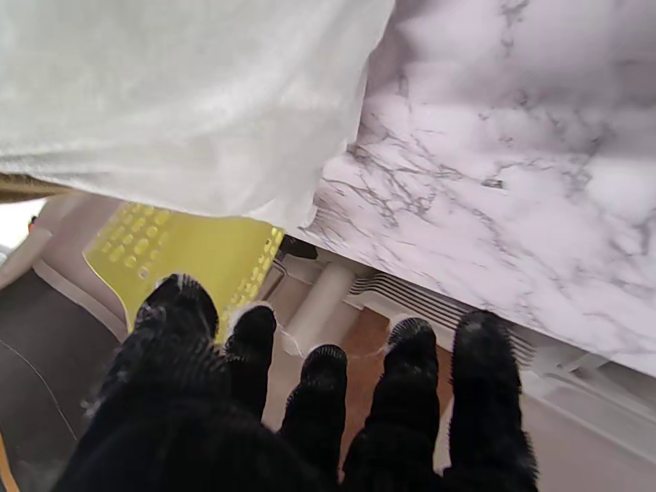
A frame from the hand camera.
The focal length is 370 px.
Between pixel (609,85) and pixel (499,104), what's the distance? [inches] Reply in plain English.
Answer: They're about 1.5 in apart.
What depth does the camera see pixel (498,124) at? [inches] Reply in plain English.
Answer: Around 7.1 in.
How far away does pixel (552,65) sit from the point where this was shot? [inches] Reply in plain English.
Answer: The depth is 5.6 in.
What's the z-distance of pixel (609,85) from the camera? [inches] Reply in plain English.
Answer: 5.5 in or so.
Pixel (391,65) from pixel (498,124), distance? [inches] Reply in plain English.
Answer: ~2.2 in
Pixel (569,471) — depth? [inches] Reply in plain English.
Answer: Looks like 16.2 in.
